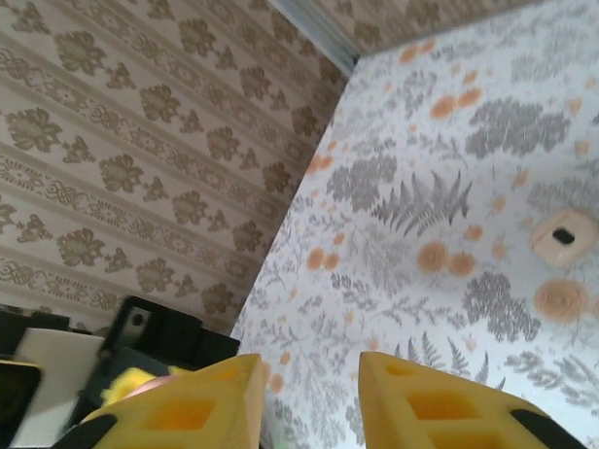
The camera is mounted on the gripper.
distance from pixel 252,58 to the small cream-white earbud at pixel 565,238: 637 millimeters
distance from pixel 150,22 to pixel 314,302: 546 millimeters
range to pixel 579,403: 300 millimeters
